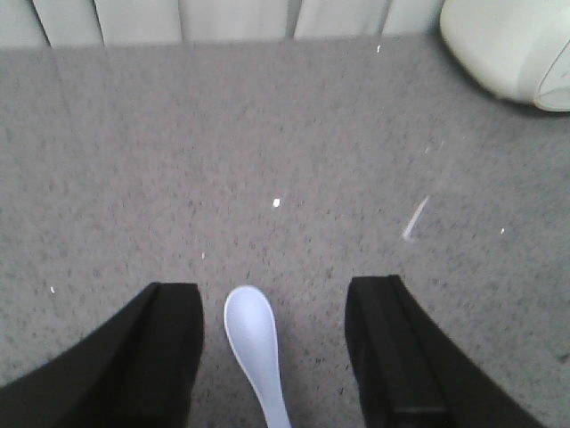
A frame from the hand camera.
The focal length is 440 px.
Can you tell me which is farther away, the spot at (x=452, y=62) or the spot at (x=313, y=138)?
The spot at (x=452, y=62).
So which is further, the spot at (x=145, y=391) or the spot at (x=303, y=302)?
The spot at (x=303, y=302).
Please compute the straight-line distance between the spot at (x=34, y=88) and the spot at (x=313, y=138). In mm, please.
305 millimeters.
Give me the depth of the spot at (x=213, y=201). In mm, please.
409 millimeters.
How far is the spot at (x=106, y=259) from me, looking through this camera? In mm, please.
364 millimeters.
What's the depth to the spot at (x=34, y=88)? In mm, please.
478 millimeters.
